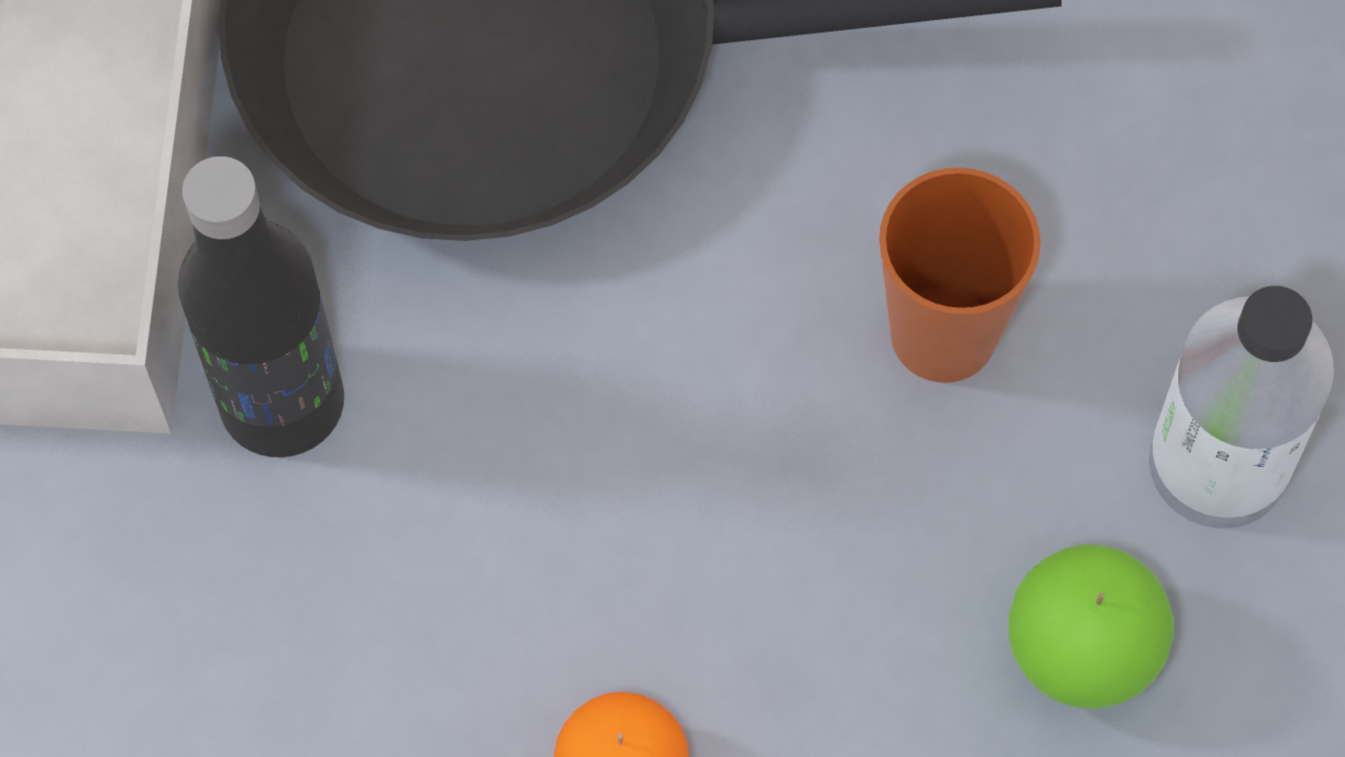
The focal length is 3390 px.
> Depth of the cup at (955, 264) from the viewer?
A: 1.6 m B: 0.8 m
A: 1.6 m
> How much distance separates the camera from the bottle at (1240, 408)?
A: 7.0 m B: 15.3 m C: 3.2 m D: 1.5 m
D: 1.5 m
> Estimate the camera's range to the spot at pixel (730, 124).
A: 0.8 m B: 0.4 m C: 1.7 m
C: 1.7 m
> How far do you reckon the cup at (955, 264) is from the bottle at (1240, 408)?
A: 0.2 m B: 0.4 m
A: 0.2 m
> I'd like to know the distance between the spot at pixel (730, 124) and the spot at pixel (95, 427). Answer in m. Roughly is fine.
0.3 m
> Work out how far the spot at pixel (948, 63) is from the camera's viewpoint.
A: 0.9 m B: 3.2 m C: 5.9 m D: 1.7 m
D: 1.7 m
> What's the camera depth reading for the spot at pixel (443, 167)?
A: 1.7 m B: 2.8 m
A: 1.7 m
> Need depth of the spot at pixel (353, 173) from the camera.
A: 3.1 m B: 0.9 m C: 1.7 m D: 0.5 m
C: 1.7 m
